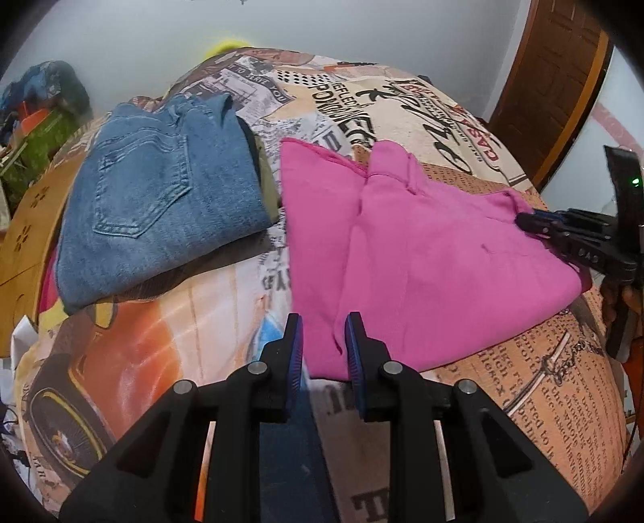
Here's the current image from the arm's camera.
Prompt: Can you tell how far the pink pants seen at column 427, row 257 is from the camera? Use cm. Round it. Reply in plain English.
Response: Maybe 14 centimetres.

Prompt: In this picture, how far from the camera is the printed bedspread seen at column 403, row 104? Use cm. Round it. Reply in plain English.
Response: Maybe 30 centimetres.

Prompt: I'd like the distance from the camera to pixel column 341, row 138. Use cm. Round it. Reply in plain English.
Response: Maybe 23 centimetres.

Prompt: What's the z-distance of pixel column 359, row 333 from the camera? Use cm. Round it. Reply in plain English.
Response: The depth is 10 centimetres.

